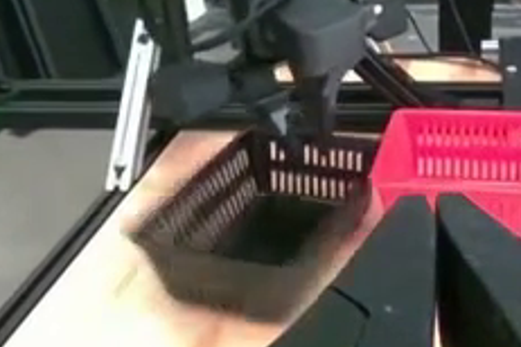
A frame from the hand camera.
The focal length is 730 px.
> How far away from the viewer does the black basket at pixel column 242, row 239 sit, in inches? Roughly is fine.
20 in
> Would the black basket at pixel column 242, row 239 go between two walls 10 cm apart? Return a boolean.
false
